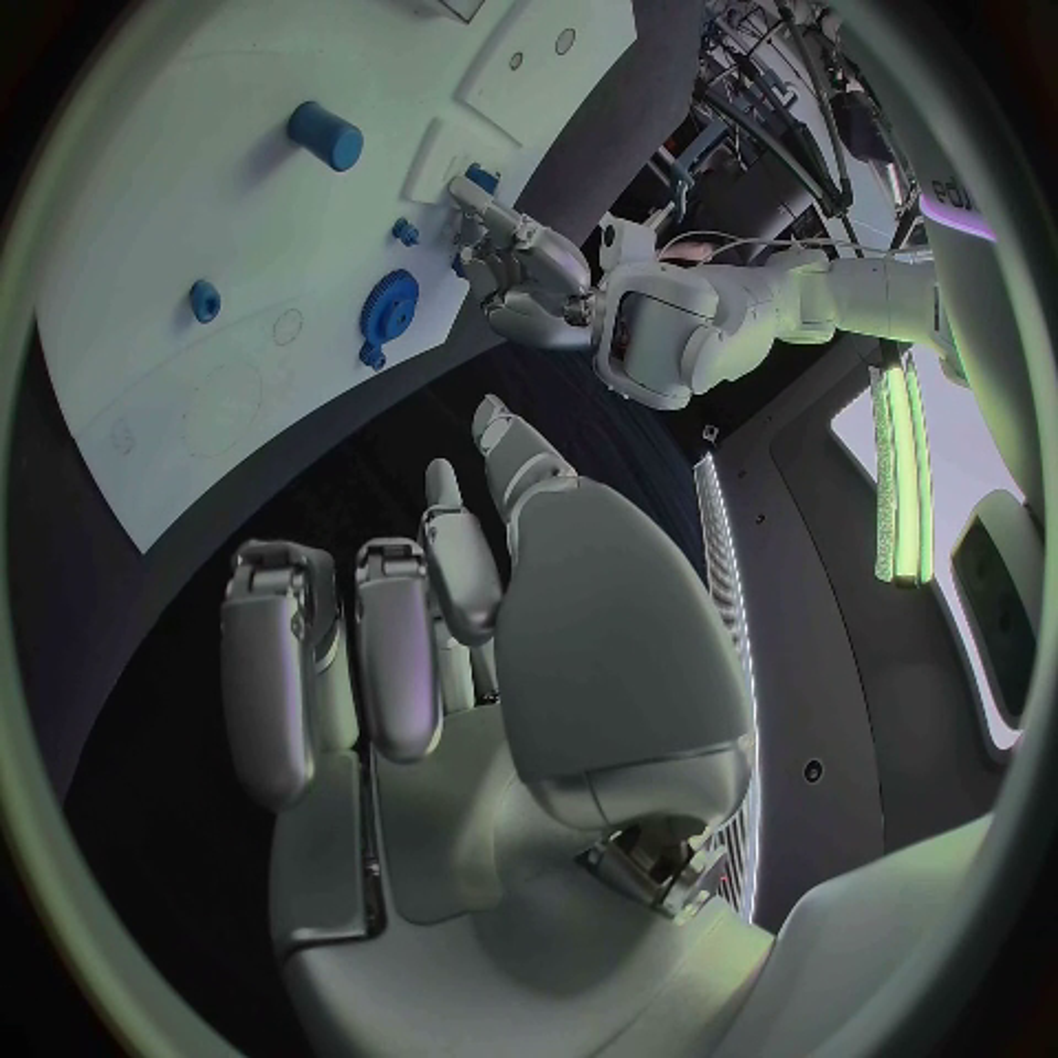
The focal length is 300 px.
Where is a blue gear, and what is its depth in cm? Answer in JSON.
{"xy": [386, 309], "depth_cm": 20.9}
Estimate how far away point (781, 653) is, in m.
1.124
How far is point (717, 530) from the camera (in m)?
2.057
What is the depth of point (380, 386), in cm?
32.4
